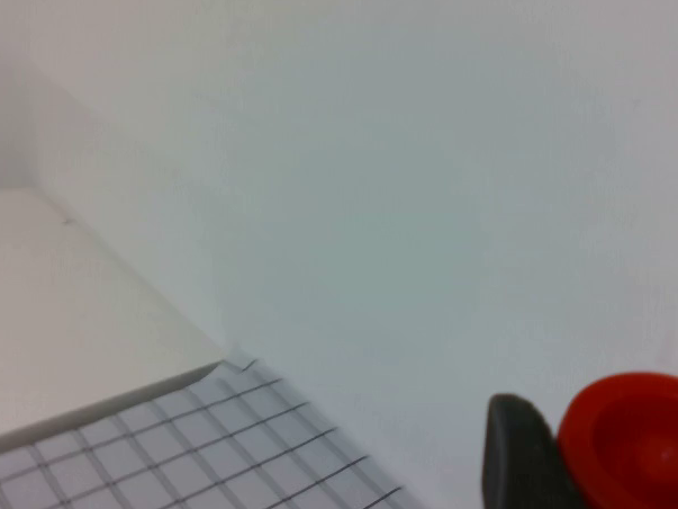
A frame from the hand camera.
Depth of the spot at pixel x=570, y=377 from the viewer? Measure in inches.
Estimated at 19.7 inches.
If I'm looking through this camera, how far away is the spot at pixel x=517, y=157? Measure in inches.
Its depth is about 19.4 inches.
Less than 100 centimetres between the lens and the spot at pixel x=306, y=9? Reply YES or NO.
YES.
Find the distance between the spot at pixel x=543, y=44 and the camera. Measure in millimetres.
Close to 461 millimetres.
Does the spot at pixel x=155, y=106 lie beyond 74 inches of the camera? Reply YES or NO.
NO.
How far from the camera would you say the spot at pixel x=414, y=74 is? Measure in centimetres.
Close to 54.3 centimetres.
